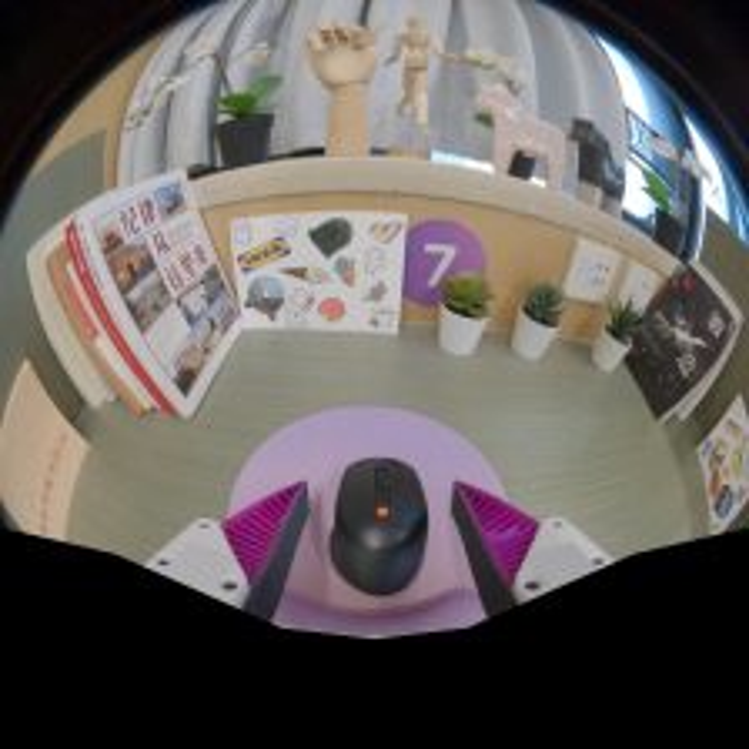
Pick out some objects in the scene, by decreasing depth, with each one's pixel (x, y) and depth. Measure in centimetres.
1. potted succulent: [536, 322], 32.2 cm
2. round purple mouse pad: [436, 252], 32.0 cm
3. potted succulent: [613, 342], 30.8 cm
4. potted succulent: [466, 299], 30.7 cm
5. white wall socket: [593, 269], 29.8 cm
6. round purple mouse pad: [312, 449], 25.0 cm
7. black computer mouse: [379, 529], 15.4 cm

